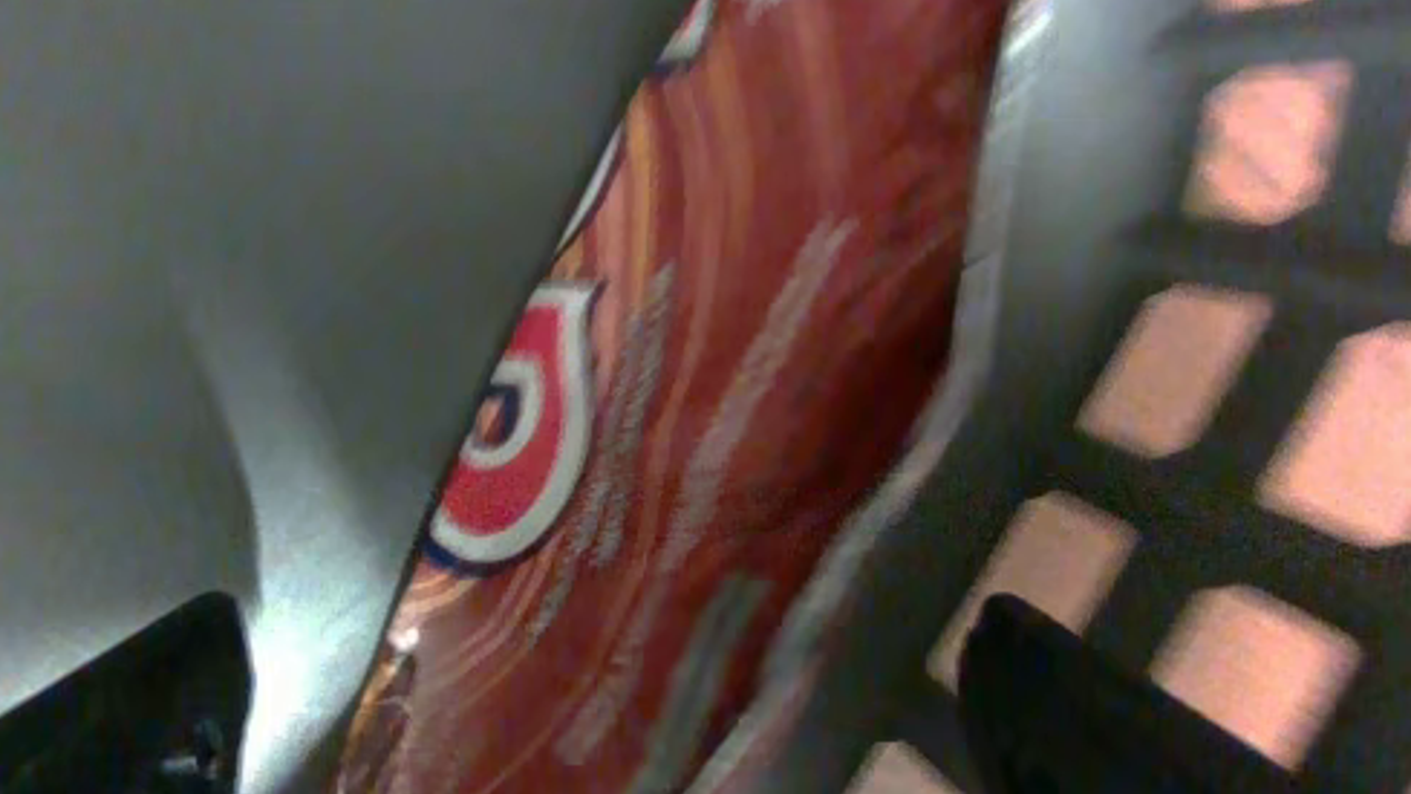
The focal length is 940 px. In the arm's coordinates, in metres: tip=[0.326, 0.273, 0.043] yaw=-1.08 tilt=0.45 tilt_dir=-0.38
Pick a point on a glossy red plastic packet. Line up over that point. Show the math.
Glossy red plastic packet: pixel (685, 431)
Going straight down, the gripper lands at: (571, 615)
Gap right in the image ≈ 0.012 m
Gap up in the image ≈ 0.020 m
Image right, in the arm's axes = (cos(yaw), sin(yaw)) = (cos(-1.08), sin(-1.08)) = (0.471, -0.882)
Image up, in the arm's axes = (-sin(yaw), cos(yaw)) = (0.882, 0.471)
Move = gap right × image right + gap up × image up = 0.012 × (0.471, -0.882) + 0.020 × (0.882, 0.471) = (0.023, -0.001) m
Target = tip + move = (0.326, 0.273) + (0.023, -0.001) = (0.349, 0.272) m
Distance to move = √(0.023² + (-0.001)²) = 0.023 m
Lined up to begin with (within 0.02 m)? 0.023 ≥ 0.02, so no
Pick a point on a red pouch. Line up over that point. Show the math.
Red pouch: pixel (743, 345)
Going straight down, the gripper lands at: (571, 615)
Gap right in the image ≈ 0.018 m
Gap up in the image ≈ 0.029 m
Image right, in the arm's axes = (cos(yaw), sin(yaw)) = (cos(-1.08), sin(-1.08)) = (0.471, -0.882)
Image up, in the arm's axes = (-sin(yaw), cos(yaw)) = (0.882, 0.471)
Move = gap right × image right + gap up × image up = 0.018 × (0.471, -0.882) + 0.029 × (0.882, 0.471) = (0.034, -0.002) m
Target = tip + move = (0.326, 0.273) + (0.034, -0.002) = (0.360, 0.271) m
Distance to move = √(0.034² + (-0.002)²) = 0.034 m
Lined up to begin with (within 0.02 m)? 0.034 ≥ 0.02, so no
